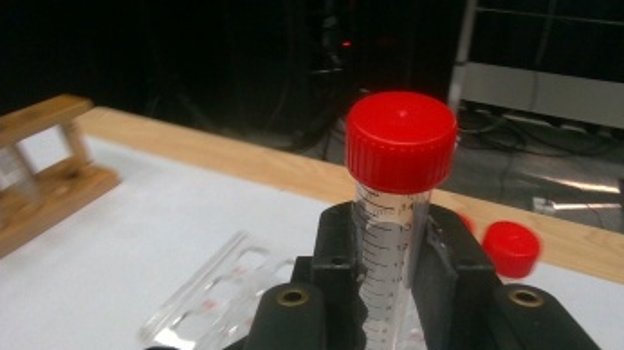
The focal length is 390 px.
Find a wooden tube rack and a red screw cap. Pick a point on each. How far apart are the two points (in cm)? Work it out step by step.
Wooden tube rack: pixel (73, 183), depth ≈ 36.6 cm
Red screw cap: pixel (403, 123), depth ≈ 5.9 cm
Difference across the image ≈ 26.7 cm
Depth difference = 36.6 - 5.9 = 30.7 cm
Straight-line distance = √(difference across the image² + depth difference²) = √(26.7² + 30.7²) = 40.7 cm
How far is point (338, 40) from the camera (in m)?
1.937
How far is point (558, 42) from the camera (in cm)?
157.7
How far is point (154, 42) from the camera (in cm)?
135.2
